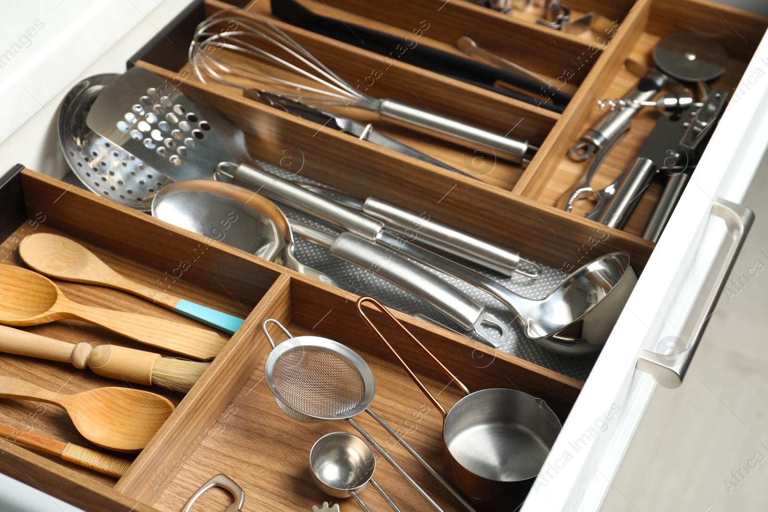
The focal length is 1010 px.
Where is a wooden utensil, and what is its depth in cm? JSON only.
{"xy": [100, 274], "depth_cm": 70.4}
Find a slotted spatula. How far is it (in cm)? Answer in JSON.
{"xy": [157, 126], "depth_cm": 77.0}
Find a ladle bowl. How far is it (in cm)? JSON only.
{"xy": [581, 307], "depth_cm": 69.4}
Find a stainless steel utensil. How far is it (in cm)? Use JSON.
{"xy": [539, 319], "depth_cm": 70.1}
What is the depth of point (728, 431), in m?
0.960
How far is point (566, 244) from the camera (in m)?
0.732
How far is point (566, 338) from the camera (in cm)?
68.5
